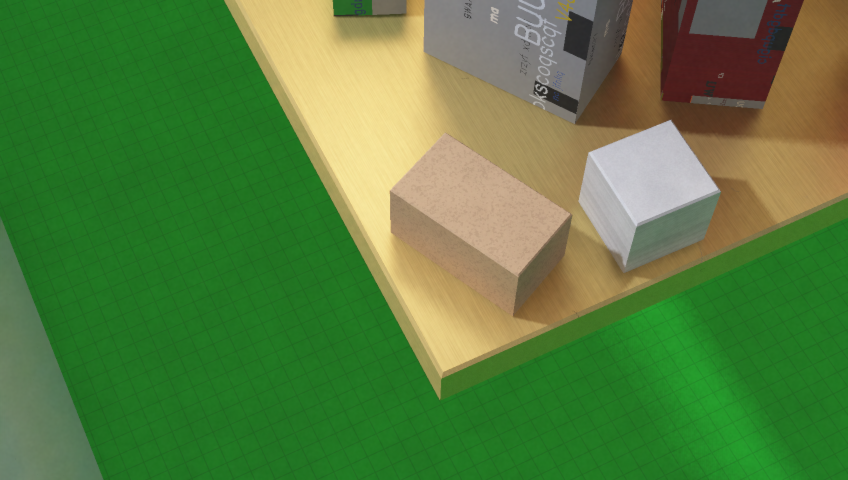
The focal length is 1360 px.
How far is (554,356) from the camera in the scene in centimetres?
155.9

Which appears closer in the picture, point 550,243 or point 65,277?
point 550,243

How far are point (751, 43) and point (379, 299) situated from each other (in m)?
0.945

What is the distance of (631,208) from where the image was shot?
2.128ft

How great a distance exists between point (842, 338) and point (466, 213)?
1.040 meters

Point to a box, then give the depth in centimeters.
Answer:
[479,223], 65.0 centimeters

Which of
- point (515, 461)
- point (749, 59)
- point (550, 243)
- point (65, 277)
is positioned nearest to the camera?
point (550, 243)

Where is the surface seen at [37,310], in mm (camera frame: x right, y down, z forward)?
(-450, 82, 1582)

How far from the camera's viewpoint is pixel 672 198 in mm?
652

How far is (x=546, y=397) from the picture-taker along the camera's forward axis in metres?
1.533

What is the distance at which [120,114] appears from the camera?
1.726m

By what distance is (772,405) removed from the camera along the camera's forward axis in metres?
1.531

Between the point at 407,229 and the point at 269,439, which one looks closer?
the point at 407,229

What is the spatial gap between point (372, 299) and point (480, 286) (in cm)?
93.0

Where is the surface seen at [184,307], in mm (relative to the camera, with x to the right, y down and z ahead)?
(-279, 79, 1586)

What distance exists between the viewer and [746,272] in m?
1.619

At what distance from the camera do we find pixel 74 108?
173.0 centimetres

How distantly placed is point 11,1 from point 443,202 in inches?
52.20
